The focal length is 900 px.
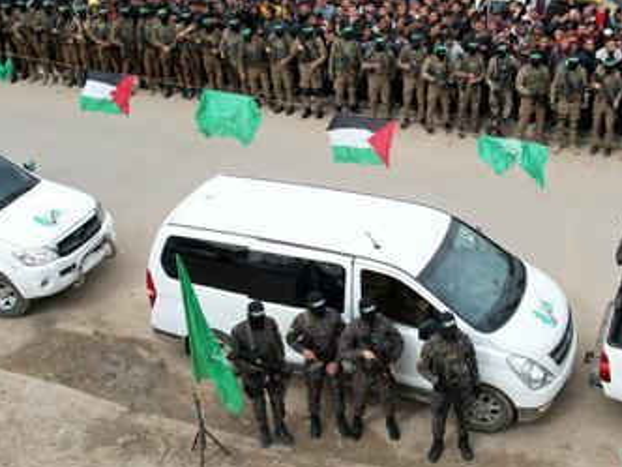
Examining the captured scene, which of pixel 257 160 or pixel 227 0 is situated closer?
pixel 257 160

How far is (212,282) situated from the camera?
9.17 metres

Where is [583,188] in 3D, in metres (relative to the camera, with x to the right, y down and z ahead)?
(4.07, -0.68, 13.16)

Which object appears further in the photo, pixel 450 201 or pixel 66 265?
pixel 450 201

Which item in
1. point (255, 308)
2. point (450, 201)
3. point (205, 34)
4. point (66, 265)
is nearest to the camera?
point (255, 308)

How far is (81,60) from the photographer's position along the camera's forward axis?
1811cm

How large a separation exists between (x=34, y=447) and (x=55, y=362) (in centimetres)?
146

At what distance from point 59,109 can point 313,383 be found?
10.6 metres

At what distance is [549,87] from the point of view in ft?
46.1

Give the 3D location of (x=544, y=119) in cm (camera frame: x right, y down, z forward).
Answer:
(382, -188, 1454)

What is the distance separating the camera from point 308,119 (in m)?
16.2

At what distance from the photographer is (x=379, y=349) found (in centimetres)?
819

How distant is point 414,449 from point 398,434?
22 centimetres

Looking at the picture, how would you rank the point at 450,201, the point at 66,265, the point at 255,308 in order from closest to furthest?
the point at 255,308 < the point at 66,265 < the point at 450,201

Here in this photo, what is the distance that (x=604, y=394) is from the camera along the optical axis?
871cm

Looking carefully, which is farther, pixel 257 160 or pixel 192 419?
pixel 257 160

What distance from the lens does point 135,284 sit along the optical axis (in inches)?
457

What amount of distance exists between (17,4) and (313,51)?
20.9 feet

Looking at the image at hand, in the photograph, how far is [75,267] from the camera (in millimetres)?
11012

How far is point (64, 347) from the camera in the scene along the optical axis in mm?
10472

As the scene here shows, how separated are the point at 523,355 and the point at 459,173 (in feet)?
20.0

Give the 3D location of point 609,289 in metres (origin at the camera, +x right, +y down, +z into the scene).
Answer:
(3.66, 0.68, 10.71)

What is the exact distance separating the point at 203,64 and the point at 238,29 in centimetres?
124
